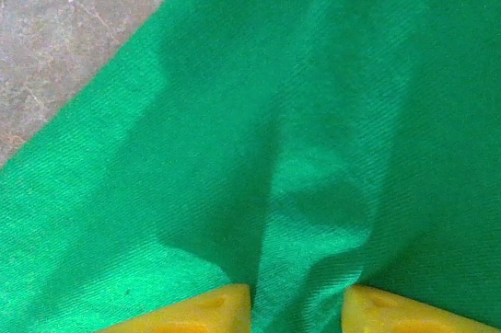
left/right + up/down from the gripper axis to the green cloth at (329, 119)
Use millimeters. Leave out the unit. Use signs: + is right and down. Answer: (6, -47)
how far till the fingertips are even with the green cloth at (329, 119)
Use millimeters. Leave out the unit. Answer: 6
